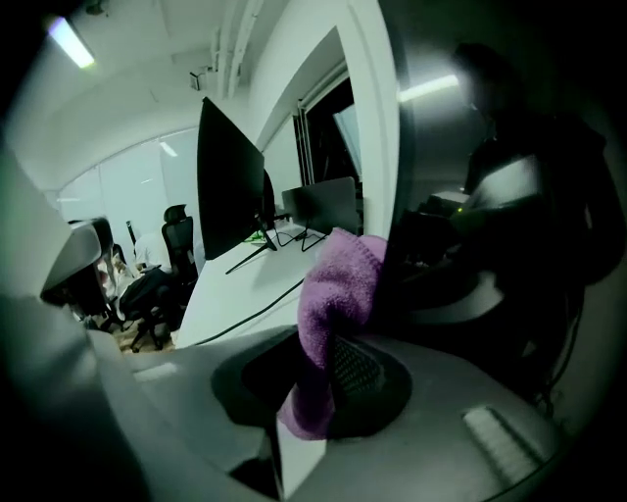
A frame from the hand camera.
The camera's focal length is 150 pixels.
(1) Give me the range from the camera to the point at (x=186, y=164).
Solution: 165 centimetres
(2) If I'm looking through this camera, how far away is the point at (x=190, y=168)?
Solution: 170 centimetres
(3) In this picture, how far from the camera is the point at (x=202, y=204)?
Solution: 27 centimetres
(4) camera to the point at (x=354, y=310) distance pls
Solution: 9 centimetres
